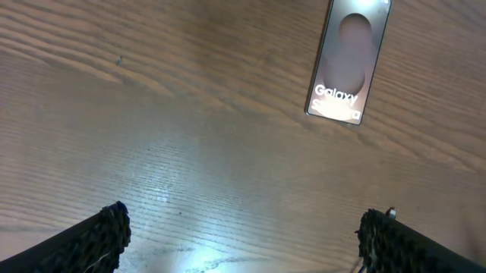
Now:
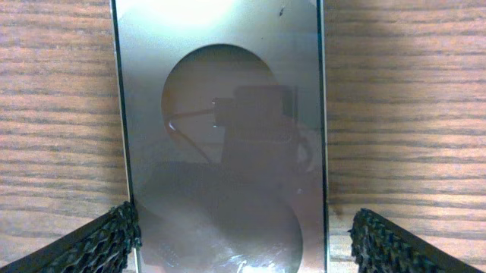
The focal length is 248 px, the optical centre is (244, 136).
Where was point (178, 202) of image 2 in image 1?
[333, 59]
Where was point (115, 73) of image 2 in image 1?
[323, 13]
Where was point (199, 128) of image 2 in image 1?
[346, 38]
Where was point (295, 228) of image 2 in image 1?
[363, 79]
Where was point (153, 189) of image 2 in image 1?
[326, 53]
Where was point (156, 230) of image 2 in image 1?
[323, 67]
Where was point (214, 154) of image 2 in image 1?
[348, 47]
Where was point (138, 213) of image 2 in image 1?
[319, 59]
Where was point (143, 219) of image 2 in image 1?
[320, 62]
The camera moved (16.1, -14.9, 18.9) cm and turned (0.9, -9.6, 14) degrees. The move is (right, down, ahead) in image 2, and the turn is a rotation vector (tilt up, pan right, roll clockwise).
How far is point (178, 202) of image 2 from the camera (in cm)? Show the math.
In image 1: (333, 59)
Lens distortion: small
Corrected for the turn = (333, 59) rotated by (-0.9, 9.6, -14) degrees = (359, 32)
Shift in x = 359 - 178 = 181 px
Pixels from centre = 359 - 244 = 115 px
Depth = (focal length · move right - pixels from centre · move ahead) / shift = (248 · 16.1 - 115 · 18.9) / 181 = (3992.8 - 2173.5) / 181 = 1819.3 / 181 = 10.1 cm
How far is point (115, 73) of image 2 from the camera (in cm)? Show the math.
In image 1: (323, 13)
Lens distortion: small
Corrected for the turn = (323, 13) rotated by (-0.9, 9.6, -14) degrees = (336, -11)
Shift in x = 336 - 115 = 221 px
Pixels from centre = 336 - 244 = 92 px
Depth = (focal length · move right - pixels from centre · move ahead) / shift = (248 · 16.1 - 92 · 18.9) / 221 = (3992.8 - 1738.8) / 221 = 2254 / 221 = 10.2 cm
